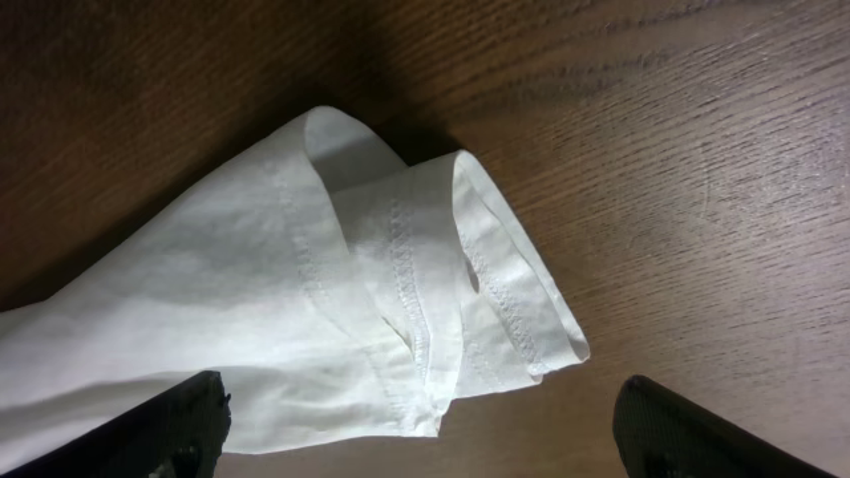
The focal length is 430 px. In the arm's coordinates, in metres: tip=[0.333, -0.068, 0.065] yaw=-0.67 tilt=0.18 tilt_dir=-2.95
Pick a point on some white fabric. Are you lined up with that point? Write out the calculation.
White fabric: pixel (335, 278)
Spot straight below the gripper: (439, 267)
Offset right in the picture ~ -0.037 m
Offset up in the picture ~ -0.013 m
Picture right, in the arm's axes = (cos(yaw), sin(yaw)) = (cos(-0.67), sin(-0.67)) = (0.784, -0.621)
Picture up, in the arm's axes = (-sin(yaw), cos(yaw)) = (0.621, 0.784)
Move = offset right * picture right + offset up * picture up = -0.037 * (0.784, -0.621) + (-0.013) * (0.621, 0.784) = (-0.037, 0.013) m
Target = tip + move = (0.333, -0.068) + (-0.037, 0.013) = (0.296, -0.055) m
Distance to move = sqrt((-0.037)**2 + 0.013**2) = 0.039 m
Lined up (within 0.02 m)? 0.039 >= 0.02, so no
